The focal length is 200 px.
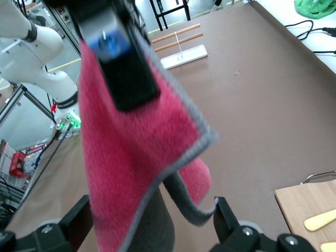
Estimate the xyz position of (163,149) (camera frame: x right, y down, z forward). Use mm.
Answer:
(-3, 12, 113)

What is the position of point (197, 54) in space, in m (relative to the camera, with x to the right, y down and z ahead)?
(0.141, -0.359, 1.010)

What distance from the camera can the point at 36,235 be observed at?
0.101 meters

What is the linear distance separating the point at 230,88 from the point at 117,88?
2.439 feet

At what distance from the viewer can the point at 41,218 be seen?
0.674m

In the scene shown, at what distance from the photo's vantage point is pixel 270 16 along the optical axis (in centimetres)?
103.6

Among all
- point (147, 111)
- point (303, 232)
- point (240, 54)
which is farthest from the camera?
point (240, 54)

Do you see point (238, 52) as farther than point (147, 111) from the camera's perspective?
Yes

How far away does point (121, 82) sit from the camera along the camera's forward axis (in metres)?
0.109

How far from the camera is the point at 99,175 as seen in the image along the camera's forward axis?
4.97 inches

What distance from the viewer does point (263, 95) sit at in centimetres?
71.5

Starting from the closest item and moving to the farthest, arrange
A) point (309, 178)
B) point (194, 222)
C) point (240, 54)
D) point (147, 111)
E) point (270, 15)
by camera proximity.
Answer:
point (147, 111), point (194, 222), point (309, 178), point (240, 54), point (270, 15)

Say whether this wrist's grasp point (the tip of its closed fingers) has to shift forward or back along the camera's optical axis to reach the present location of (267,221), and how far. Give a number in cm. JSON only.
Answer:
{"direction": "forward", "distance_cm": 30.3}

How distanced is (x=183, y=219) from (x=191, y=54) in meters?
0.788

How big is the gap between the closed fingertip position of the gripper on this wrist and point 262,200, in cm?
43.0

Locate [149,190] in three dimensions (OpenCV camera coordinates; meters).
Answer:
(-0.012, 0.039, 0.126)

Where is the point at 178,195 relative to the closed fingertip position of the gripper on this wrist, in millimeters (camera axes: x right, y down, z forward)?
(17, -15, -30)

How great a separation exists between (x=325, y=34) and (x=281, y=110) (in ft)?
1.487

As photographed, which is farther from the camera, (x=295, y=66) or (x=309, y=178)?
(x=295, y=66)

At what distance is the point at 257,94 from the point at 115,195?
710 millimetres

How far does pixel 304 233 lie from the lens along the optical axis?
0.422 m

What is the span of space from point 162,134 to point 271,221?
1.567 feet

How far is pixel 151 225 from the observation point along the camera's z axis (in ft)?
0.496

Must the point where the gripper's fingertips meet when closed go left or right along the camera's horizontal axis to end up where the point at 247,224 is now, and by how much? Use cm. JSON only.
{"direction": "right", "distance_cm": 5.3}

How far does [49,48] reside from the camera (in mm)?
736

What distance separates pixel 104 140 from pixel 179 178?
0.053m

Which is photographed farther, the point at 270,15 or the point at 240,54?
the point at 270,15
